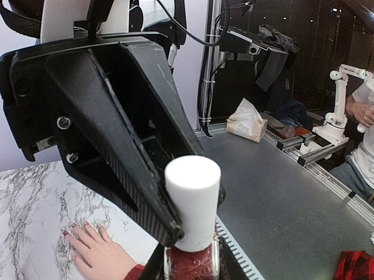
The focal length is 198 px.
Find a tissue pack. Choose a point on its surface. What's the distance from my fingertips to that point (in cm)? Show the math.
Where the fingertips would meet: at (192, 246), depth: about 9.3 cm
Tissue pack: at (245, 121), depth: about 71.5 cm
Ahead = object depth - fingertip depth = 71.5 - 9.3 = 62.2 cm
Right of the fingertips: about 20.5 cm
Down from the fingertips: about -13.8 cm
Straight-line distance = sqrt(ahead^2 + right^2 + down^2) = sqrt(62.2^2 + 20.5^2 + (-13.8)^2) = 66.9 cm
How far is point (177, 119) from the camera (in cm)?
7.2
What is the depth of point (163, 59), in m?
0.085
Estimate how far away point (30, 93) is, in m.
0.060
